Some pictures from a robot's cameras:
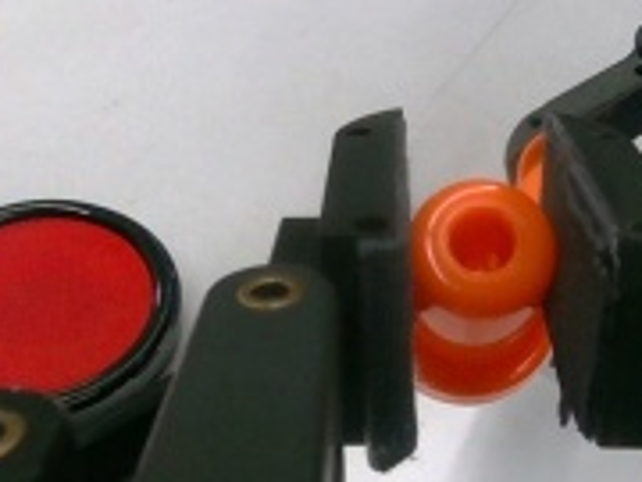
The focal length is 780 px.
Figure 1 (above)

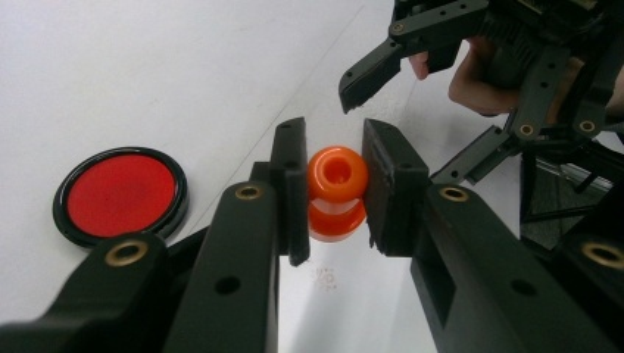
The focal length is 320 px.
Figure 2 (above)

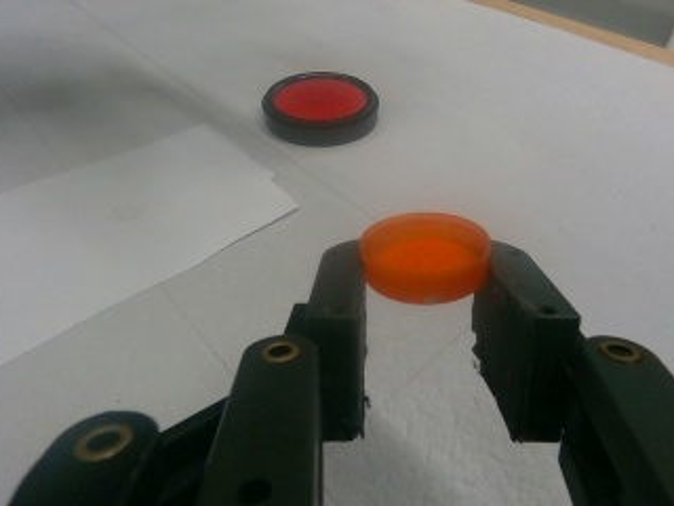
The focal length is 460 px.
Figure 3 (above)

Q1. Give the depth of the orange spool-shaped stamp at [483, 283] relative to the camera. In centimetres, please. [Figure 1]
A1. 9.6 cm.

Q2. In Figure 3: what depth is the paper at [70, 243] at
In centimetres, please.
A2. 21.0 cm.

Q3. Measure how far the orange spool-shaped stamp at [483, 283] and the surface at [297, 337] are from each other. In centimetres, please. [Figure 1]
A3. 3.4 cm.

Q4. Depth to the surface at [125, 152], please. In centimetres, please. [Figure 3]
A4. 25.9 cm.

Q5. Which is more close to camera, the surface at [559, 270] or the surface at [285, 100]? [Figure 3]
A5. The surface at [559, 270].

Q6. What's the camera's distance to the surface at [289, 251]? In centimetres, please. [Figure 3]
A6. 20.2 cm.

